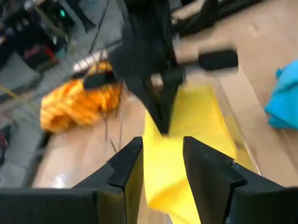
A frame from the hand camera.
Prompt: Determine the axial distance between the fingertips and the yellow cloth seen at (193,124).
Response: 15.8 cm

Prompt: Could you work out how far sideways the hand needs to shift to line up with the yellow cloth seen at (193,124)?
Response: 5.6 cm to the right

